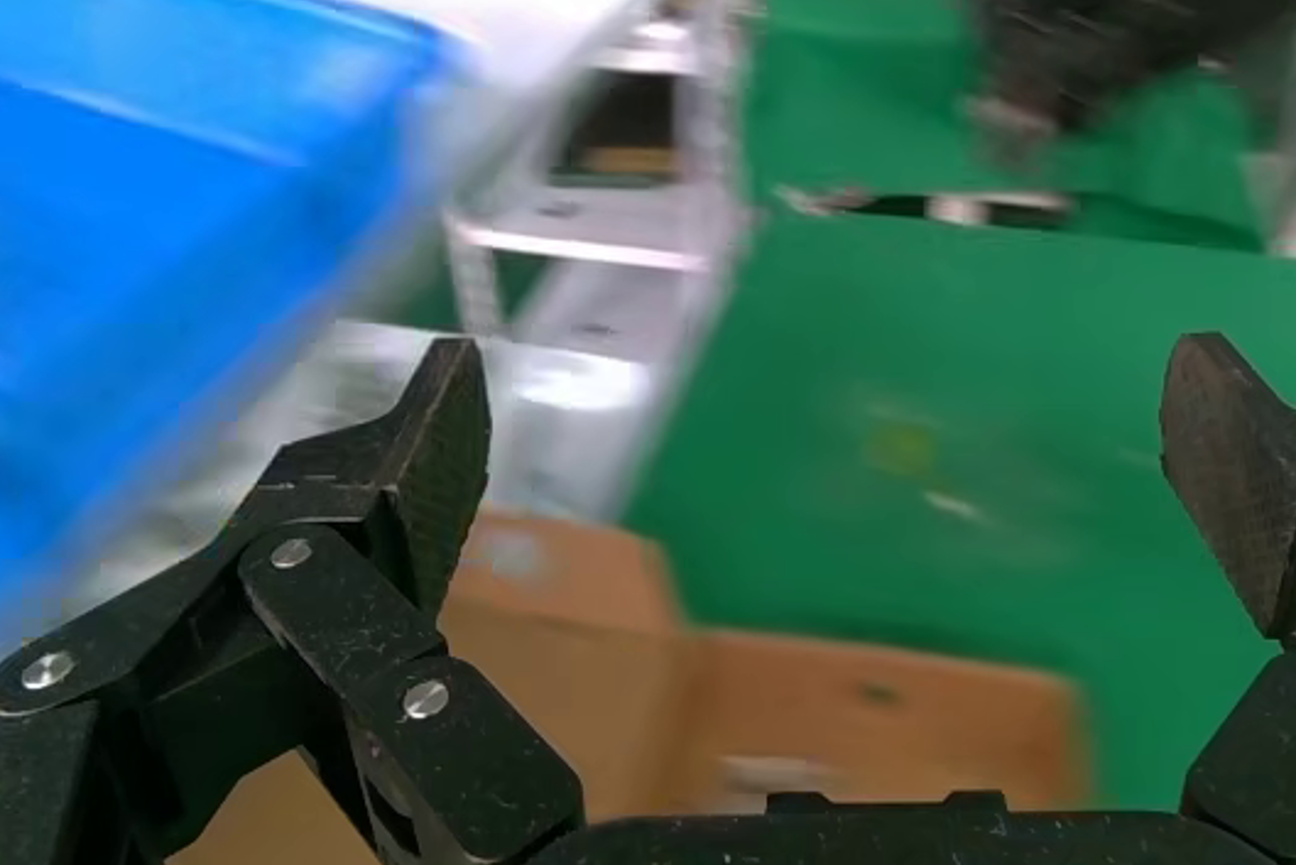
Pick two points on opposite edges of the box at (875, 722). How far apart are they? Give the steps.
Actual span ~ 18.2 cm
Edge pixels: (684, 722), (1079, 722)
Apparent span = 1079 - 684 = 395 px
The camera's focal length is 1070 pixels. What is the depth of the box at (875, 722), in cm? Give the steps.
Distance from the camera = focal length * actual span / apparent span = 1070 * 18.2 / 395 = 49.3 cm
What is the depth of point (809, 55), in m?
1.30
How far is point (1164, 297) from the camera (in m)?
0.76
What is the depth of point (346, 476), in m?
0.12
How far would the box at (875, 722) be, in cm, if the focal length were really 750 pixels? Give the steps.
Distance from the camera = focal length * actual span / apparent span = 750 * 18.2 / 395 = 34.6 cm
